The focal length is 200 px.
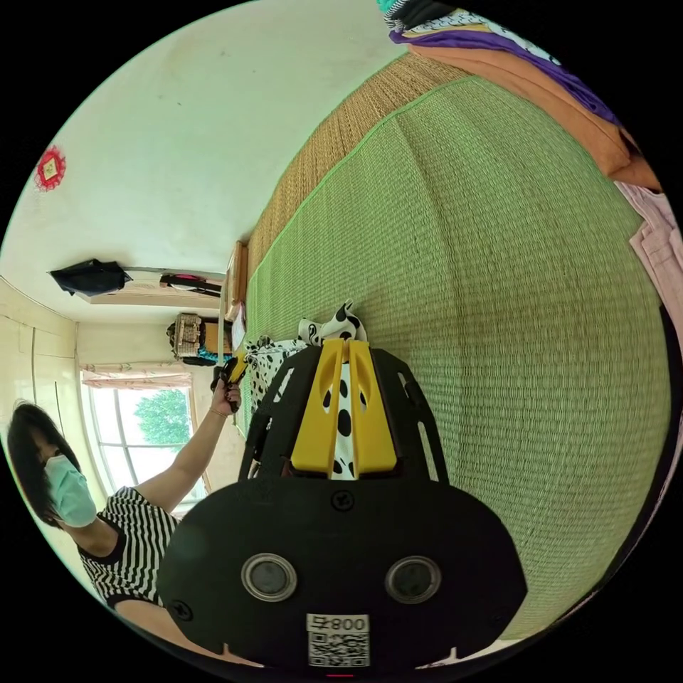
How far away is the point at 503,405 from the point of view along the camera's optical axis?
0.118m

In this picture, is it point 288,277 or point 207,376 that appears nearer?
point 288,277

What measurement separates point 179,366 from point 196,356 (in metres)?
0.460

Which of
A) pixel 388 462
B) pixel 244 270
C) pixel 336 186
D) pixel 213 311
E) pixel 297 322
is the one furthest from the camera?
pixel 213 311

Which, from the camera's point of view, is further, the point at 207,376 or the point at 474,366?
the point at 207,376

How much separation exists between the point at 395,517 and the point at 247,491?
42mm

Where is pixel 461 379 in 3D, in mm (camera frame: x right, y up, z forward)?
(95, -27, 146)

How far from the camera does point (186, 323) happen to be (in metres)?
2.112

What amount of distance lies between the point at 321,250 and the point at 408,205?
195 millimetres

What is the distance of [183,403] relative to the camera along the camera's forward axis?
2.728 m

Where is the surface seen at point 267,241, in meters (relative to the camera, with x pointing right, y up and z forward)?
(-0.278, 0.377, 0.631)

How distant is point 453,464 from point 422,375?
87mm

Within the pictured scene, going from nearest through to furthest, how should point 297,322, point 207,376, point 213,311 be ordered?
point 297,322
point 213,311
point 207,376

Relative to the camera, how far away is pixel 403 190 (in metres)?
0.185

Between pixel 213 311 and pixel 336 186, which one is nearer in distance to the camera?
pixel 336 186

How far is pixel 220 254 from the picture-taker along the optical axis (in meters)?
1.031

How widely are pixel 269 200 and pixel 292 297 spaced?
1.876 feet

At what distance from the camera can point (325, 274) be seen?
328mm

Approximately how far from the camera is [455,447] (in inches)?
5.67

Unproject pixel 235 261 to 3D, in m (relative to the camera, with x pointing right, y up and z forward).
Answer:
(-0.562, 0.438, 0.886)

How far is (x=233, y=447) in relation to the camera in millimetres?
3089

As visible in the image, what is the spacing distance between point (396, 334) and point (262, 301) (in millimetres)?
582

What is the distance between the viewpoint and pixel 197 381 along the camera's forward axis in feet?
9.268
